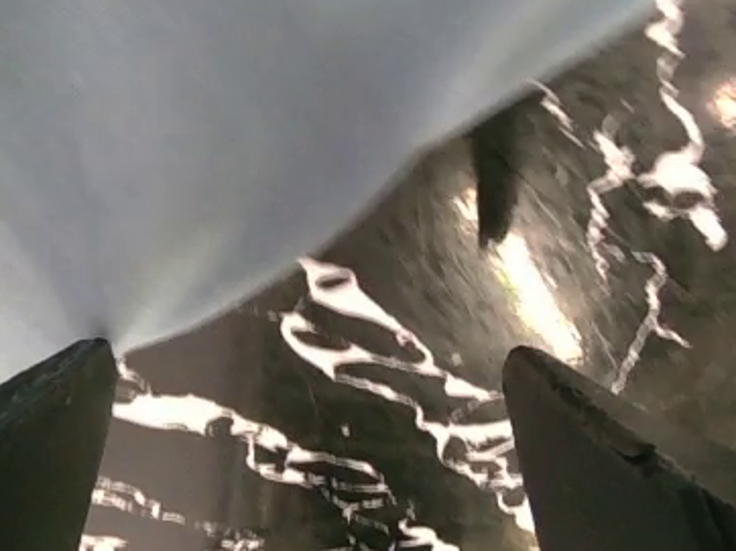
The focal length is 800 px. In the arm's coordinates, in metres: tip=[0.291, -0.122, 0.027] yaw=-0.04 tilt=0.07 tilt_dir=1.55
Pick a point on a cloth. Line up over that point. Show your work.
Cloth: at (45, 49)
Spot straight below the gripper: (309, 288)
Error right in the image ≈ -0.040 m
Error up in the image ≈ 0.054 m
Image right, in the arm's axes = (cos(yaw), sin(yaw)) = (cos(-0.04), sin(-0.04)) = (0.999, -0.040)
Image up, in the arm's axes = (-sin(yaw), cos(yaw)) = (0.040, 0.999)
Move = error right × image right + error up × image up = -0.040 × (0.999, -0.040) + 0.054 × (0.040, 0.999) = (-0.038, 0.056) m
Target = tip + move = (0.291, -0.122) + (-0.038, 0.056) = (0.253, -0.066) m
Distance to move = √((-0.038)² + 0.056²) = 0.068 m
Lined up already (within 0.02 m)? 0.068 ≥ 0.02, so no
